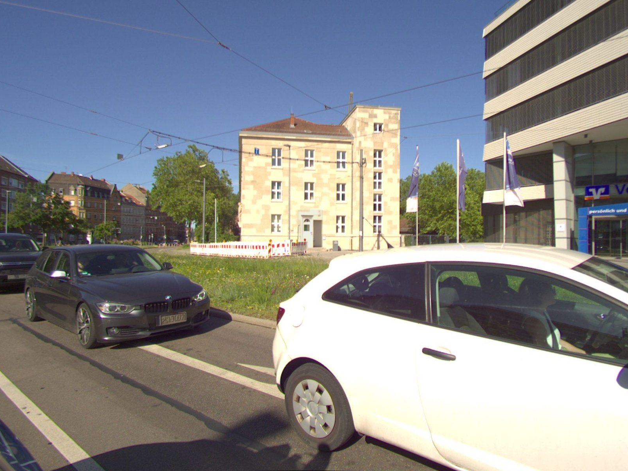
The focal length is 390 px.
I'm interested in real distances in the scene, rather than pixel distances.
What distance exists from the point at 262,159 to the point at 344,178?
30.3 ft

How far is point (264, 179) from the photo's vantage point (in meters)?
41.9

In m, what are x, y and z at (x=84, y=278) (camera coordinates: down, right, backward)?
(0.72, -4.03, -6.80)

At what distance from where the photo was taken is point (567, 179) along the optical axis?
28.8 metres

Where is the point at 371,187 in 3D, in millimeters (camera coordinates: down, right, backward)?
(-5051, 6181, -42513)

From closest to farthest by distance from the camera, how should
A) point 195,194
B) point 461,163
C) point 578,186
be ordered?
point 461,163 → point 578,186 → point 195,194

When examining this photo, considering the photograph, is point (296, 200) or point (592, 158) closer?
point (592, 158)

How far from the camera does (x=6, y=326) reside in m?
6.84

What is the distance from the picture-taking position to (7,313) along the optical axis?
8.10 meters

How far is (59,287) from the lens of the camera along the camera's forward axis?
19.5 ft

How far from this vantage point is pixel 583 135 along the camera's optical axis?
88.1 feet

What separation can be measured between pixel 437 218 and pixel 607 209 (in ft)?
128

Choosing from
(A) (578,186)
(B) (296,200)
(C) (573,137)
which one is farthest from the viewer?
(B) (296,200)

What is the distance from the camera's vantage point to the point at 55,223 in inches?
2784

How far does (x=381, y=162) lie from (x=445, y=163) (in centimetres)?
3126

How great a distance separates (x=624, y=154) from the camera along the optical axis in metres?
28.1

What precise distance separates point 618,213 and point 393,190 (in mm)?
20662

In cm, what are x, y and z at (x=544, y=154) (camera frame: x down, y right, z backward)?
(-631, 1843, -3166)

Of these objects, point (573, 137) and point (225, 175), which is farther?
point (225, 175)

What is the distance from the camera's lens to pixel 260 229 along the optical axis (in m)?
41.7

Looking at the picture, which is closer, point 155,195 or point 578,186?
point 578,186

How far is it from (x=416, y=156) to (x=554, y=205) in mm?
14525

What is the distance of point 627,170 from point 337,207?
24881mm
